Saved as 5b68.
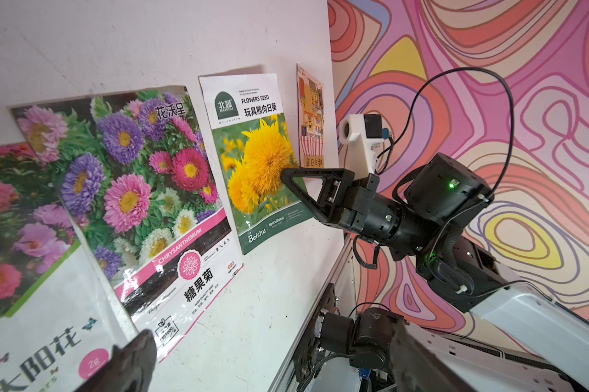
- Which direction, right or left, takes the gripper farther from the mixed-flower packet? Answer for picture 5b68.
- right
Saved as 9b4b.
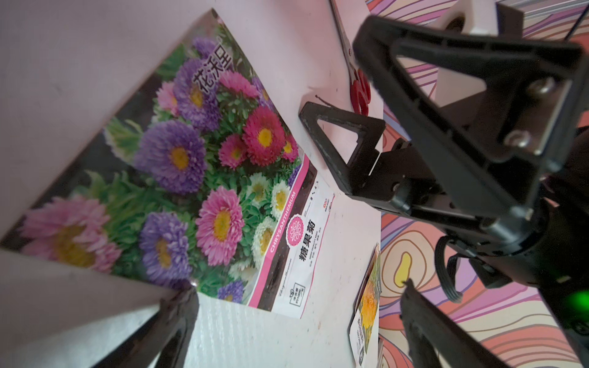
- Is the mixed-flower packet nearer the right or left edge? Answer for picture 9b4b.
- left
